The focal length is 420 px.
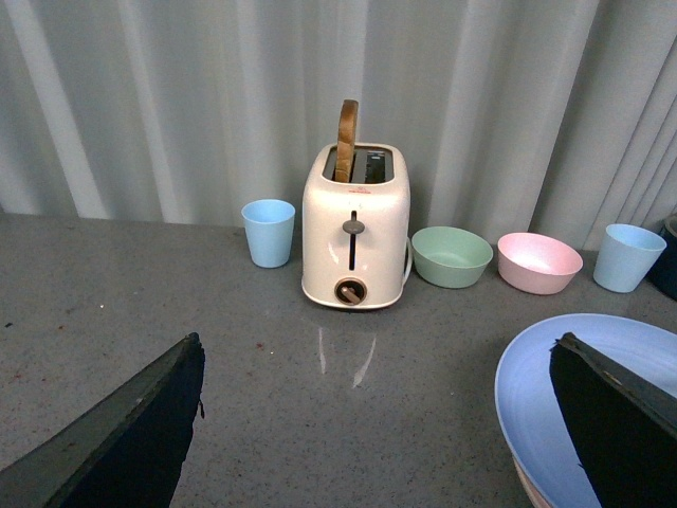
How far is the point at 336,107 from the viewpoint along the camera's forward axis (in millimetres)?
636

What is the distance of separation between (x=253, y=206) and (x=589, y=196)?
0.534m

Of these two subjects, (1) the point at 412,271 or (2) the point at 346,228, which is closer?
(2) the point at 346,228

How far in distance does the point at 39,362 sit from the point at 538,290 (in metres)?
0.646

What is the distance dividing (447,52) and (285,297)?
41.1 centimetres

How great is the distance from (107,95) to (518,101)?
25.19 inches

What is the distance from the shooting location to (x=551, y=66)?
563 mm

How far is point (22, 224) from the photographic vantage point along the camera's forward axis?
762mm

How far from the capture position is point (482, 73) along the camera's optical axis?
23.61 inches

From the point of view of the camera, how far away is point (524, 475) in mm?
311

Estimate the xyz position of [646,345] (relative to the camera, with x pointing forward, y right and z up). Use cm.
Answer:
(43.4, 32.1, -8.8)

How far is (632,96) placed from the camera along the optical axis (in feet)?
1.880

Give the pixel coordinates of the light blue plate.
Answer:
(529, 403)

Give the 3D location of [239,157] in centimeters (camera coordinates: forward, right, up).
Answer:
(68.4, -16.0, 16.8)

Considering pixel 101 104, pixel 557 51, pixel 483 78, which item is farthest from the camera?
pixel 101 104

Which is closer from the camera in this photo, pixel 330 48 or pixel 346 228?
pixel 346 228

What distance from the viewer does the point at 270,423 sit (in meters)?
0.411

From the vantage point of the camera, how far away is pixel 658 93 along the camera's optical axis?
0.576m
